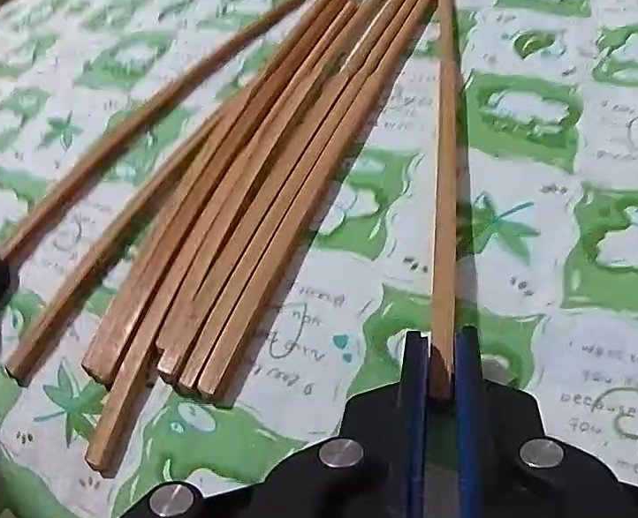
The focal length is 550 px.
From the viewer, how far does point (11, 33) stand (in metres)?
0.31

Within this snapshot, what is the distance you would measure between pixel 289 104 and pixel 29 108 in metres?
0.15

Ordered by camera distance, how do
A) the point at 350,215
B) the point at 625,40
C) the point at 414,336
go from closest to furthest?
the point at 414,336 → the point at 350,215 → the point at 625,40

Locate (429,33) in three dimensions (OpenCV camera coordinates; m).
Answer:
(0.044, -0.094, 0.209)

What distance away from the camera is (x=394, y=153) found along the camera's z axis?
173mm

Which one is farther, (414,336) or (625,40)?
(625,40)

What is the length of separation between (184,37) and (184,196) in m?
0.11

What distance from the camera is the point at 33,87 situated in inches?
9.94

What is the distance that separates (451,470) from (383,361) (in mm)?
33

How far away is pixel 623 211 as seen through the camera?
0.14m

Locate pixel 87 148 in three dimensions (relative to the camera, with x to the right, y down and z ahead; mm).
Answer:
(-98, -43, 209)

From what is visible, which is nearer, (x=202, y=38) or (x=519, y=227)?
(x=519, y=227)

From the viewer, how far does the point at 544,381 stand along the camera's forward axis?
0.388 ft

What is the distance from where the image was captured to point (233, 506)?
0.07m

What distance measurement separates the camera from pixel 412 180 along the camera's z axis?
6.46 inches

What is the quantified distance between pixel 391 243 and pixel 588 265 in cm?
5.5

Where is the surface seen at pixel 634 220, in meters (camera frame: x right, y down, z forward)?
(0.089, -0.010, 0.136)

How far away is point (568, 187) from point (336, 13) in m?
0.14

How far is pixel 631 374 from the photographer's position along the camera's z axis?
113 mm

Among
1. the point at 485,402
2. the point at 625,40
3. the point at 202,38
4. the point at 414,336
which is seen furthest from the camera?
the point at 202,38

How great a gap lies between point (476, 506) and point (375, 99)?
15.2 centimetres

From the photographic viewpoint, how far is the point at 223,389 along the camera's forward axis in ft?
0.45

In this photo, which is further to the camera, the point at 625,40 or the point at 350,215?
the point at 625,40
